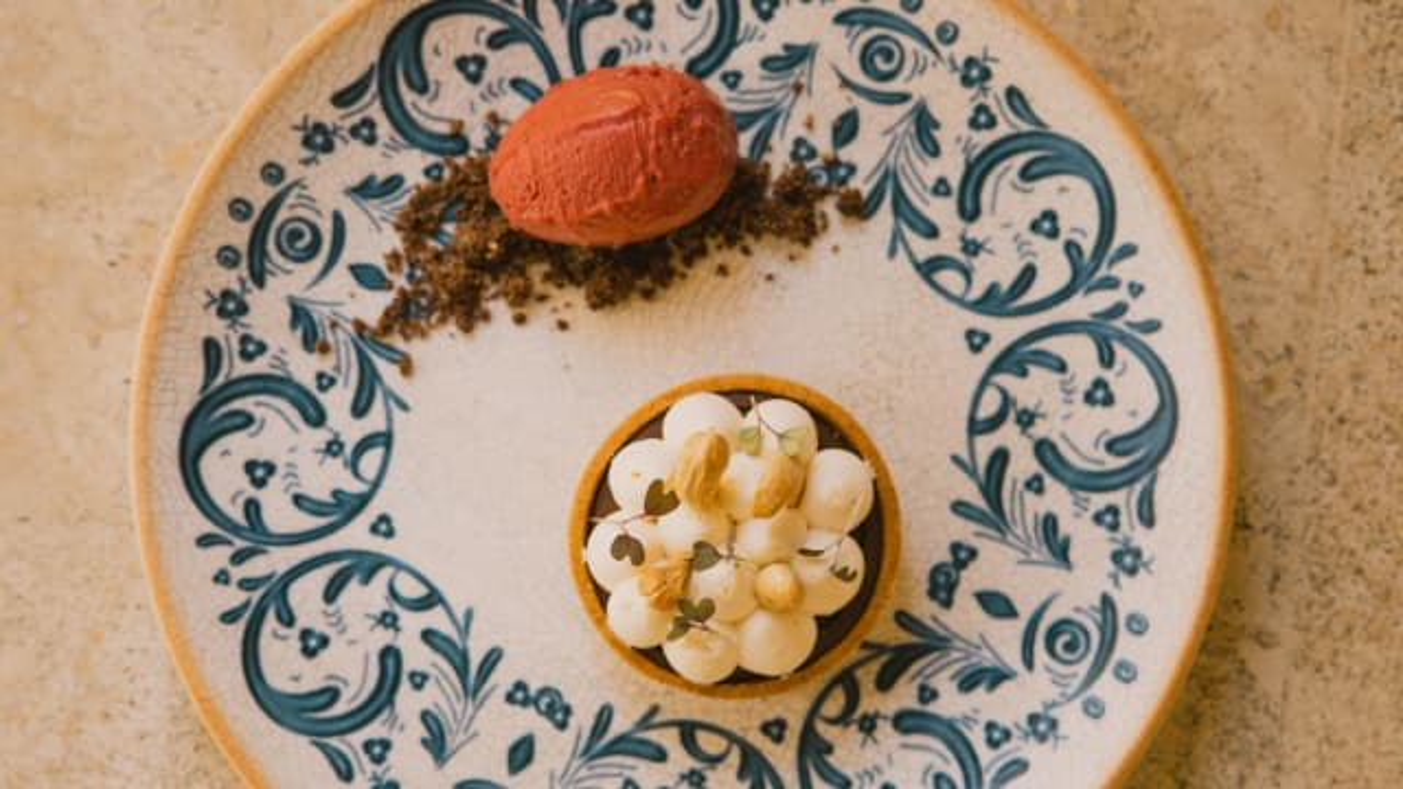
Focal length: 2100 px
In this image, the depth of pixel (419,145) is roughly fifty-four centimetres.
The piped cream sphere @ (825,570) lies at roughly fifty centimetres from the camera.
The depth of the tartlet is fifty centimetres.
Along the camera's viewing axis, pixel (413,334) is fifty-four centimetres out.
The red sorbet scoop has a depth from the camera of fifty centimetres.
The distance between the lens and pixel (926,632) is fifty-four centimetres.
From where the picture was taken, pixel (47,481) is about fifty-six centimetres away.
